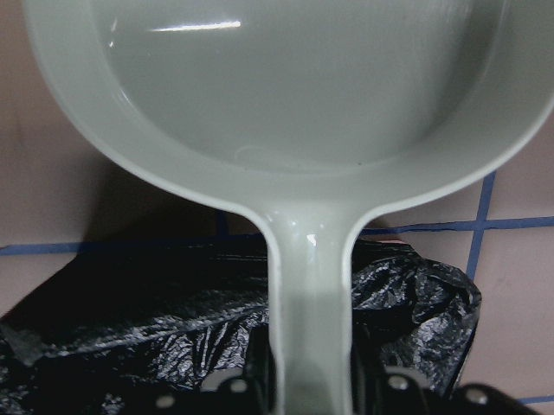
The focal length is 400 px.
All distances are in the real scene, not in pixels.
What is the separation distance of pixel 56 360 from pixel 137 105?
177mm

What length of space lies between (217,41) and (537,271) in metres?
0.369

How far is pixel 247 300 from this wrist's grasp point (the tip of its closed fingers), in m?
0.104

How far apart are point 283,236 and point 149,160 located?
60 millimetres

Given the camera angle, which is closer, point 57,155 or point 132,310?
point 132,310

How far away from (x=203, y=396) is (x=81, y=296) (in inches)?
7.77

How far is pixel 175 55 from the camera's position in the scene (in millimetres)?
187

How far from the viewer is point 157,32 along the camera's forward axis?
0.604 ft

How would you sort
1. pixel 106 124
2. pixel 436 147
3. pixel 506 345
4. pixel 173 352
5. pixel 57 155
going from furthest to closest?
1. pixel 506 345
2. pixel 57 155
3. pixel 173 352
4. pixel 436 147
5. pixel 106 124

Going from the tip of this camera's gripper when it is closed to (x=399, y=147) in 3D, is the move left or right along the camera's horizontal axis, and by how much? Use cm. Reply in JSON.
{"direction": "right", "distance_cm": 4.7}

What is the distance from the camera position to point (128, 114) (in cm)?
18.1

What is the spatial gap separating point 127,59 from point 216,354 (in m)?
0.183

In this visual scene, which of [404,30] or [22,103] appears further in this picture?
[22,103]

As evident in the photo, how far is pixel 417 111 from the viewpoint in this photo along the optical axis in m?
0.195

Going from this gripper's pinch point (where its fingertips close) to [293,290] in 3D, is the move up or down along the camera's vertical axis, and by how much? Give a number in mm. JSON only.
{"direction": "up", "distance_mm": 30}

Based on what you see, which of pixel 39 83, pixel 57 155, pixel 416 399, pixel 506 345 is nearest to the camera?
pixel 416 399

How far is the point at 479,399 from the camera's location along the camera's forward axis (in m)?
0.103

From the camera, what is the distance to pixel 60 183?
0.325 meters

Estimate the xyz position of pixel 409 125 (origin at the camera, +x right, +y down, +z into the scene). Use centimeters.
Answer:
(6.4, -4.0, 19.5)

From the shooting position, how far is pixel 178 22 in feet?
0.606

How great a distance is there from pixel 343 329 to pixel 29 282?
33.2cm

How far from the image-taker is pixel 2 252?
0.344 metres

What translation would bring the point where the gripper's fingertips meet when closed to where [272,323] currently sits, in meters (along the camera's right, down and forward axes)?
(-0.014, -0.019, -0.026)

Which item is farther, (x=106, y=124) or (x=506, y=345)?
(x=506, y=345)

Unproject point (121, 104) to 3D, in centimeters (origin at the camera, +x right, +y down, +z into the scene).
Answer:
(-7.1, -4.6, 18.1)

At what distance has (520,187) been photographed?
35.3 cm

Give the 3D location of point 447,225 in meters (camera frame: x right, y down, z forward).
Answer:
(0.151, 0.016, 0.361)
